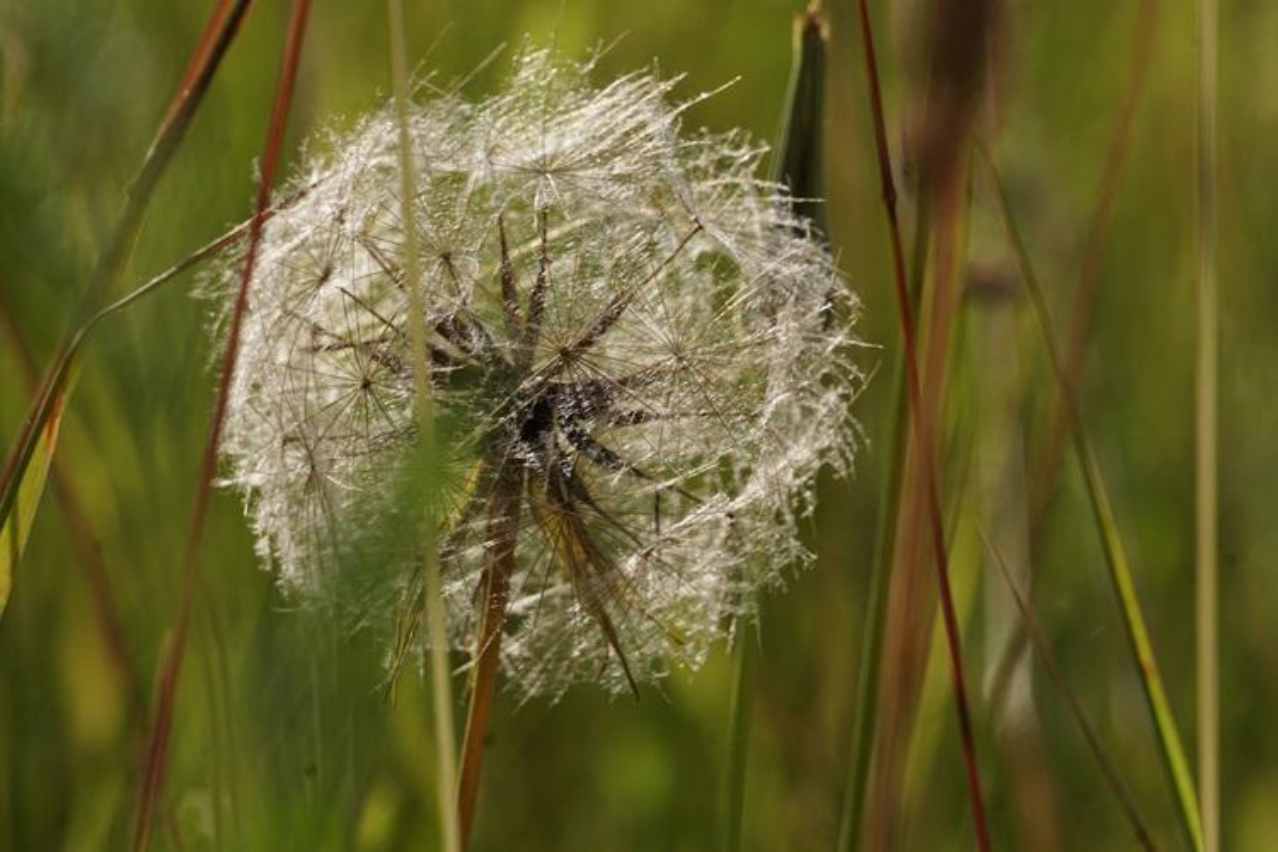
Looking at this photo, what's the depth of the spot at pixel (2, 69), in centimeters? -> 23.8 centimeters, roughly.
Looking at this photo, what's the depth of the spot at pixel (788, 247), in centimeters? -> 28.3 centimeters, roughly.
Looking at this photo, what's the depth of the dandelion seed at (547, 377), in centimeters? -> 27.1 centimeters, roughly.
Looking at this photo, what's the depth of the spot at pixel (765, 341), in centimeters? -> 28.7 centimeters, roughly.
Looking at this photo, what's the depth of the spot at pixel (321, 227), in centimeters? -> 27.8 centimeters, roughly.
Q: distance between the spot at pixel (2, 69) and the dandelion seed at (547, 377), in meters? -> I'd say 0.064 meters.
